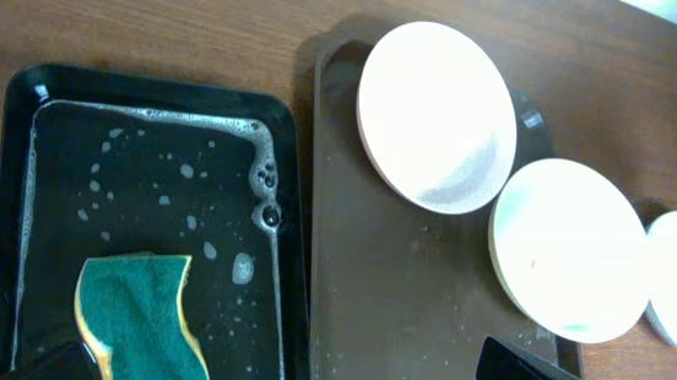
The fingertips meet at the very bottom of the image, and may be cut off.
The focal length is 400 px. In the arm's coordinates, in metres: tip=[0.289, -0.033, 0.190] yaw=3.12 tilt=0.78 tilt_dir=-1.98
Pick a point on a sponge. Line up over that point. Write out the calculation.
Sponge: at (144, 347)
Spot straight below the gripper: (185, 338)
Offset right in the image ≈ -0.025 m
Offset up in the image ≈ -0.006 m
Image right, in the arm's axes = (cos(yaw), sin(yaw)) = (cos(3.12), sin(3.12)) = (-1.000, 0.022)
Image up, in the arm's axes = (-sin(yaw), cos(yaw)) = (-0.022, -1.000)
Move = offset right × image right + offset up × image up = -0.025 × (-1.000, 0.022) + (-0.006) × (-0.022, -1.000) = (0.025, 0.005) m
New position = tip + move = (0.289, -0.033) + (0.025, 0.005) = (0.314, -0.028) m
Distance to move = √(0.025² + 0.005²) = 0.025 m
Lined up already (within 0.02 m)? 0.025 ≥ 0.02, so no
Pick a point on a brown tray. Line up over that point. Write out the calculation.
Brown tray: at (411, 302)
Spot straight below the gripper: (185, 338)
Offset right in the image ≈ 0.197 m
Offset up in the image ≈ 0.030 m
Image right, in the arm's axes = (cos(yaw), sin(yaw)) = (cos(3.12), sin(3.12)) = (-1.000, 0.022)
Image up, in the arm's axes = (-sin(yaw), cos(yaw)) = (-0.022, -1.000)
Move = offset right × image right + offset up × image up = 0.197 × (-1.000, 0.022) + 0.030 × (-0.022, -1.000) = (-0.198, -0.026) m
New position = tip + move = (0.289, -0.033) + (-0.198, -0.026) = (0.091, -0.059) m
Distance to move = √((-0.198)² + (-0.026)²) = 0.200 m
Lined up already (within 0.02 m)? 0.200 ≥ 0.02, so no
